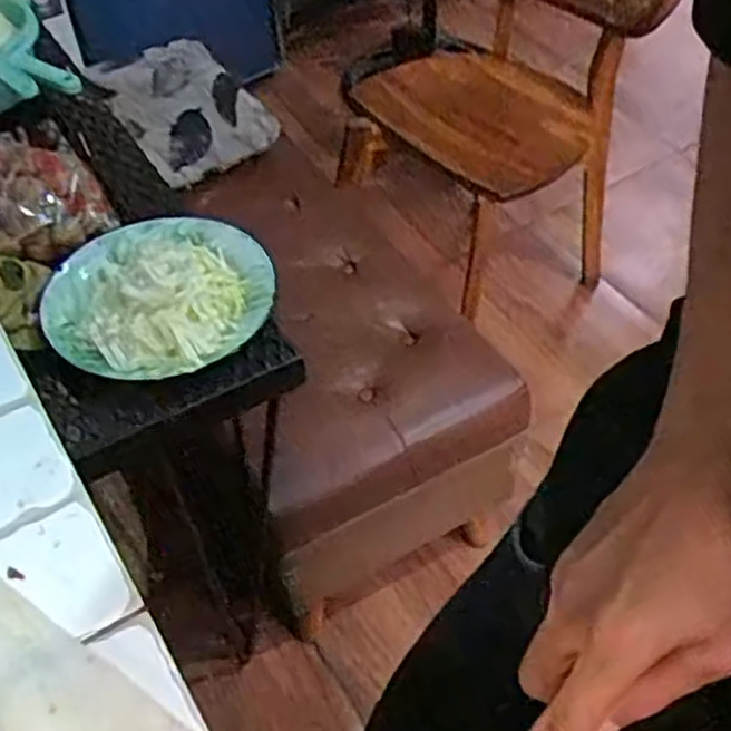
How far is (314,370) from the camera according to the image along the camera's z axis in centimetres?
115.5

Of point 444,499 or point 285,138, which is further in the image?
point 285,138

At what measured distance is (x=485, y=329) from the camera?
1.798 m

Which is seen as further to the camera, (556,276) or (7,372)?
(556,276)

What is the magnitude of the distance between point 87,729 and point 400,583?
42.68 inches

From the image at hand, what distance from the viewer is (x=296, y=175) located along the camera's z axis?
1606 mm

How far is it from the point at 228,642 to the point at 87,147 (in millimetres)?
763

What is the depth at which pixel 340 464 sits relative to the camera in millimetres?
1086

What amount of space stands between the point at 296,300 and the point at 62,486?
0.771 metres

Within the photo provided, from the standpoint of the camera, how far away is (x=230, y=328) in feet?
2.491

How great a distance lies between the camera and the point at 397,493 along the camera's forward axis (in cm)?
115.3

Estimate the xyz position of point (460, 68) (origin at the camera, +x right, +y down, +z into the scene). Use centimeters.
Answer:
(18.4, -57.3, 166.9)

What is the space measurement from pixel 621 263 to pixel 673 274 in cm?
12.7

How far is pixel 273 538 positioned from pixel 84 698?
70.2 cm

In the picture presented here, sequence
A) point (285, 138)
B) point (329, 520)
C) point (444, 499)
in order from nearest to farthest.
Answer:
point (329, 520) → point (444, 499) → point (285, 138)

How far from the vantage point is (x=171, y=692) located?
384 mm

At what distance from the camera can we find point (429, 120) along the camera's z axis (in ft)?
4.768

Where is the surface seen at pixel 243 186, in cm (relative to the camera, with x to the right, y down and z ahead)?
(-21.3, -31.0, 148.6)

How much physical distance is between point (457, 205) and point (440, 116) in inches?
20.61

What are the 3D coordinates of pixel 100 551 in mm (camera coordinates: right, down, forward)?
(-140, 98, 437)

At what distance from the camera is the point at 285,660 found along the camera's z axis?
132.7 cm

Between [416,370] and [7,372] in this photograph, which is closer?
[7,372]

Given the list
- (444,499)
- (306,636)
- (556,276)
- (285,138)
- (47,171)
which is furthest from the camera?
(556,276)
